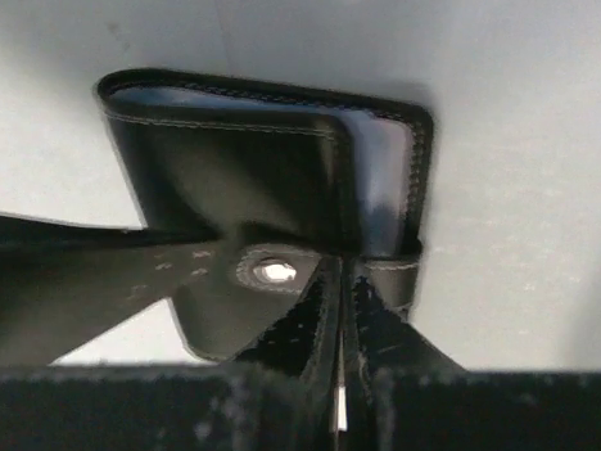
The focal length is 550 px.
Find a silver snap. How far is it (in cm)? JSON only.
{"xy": [272, 270], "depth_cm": 16.6}
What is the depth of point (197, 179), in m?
0.15
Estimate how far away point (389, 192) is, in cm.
14.6
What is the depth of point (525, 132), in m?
0.13
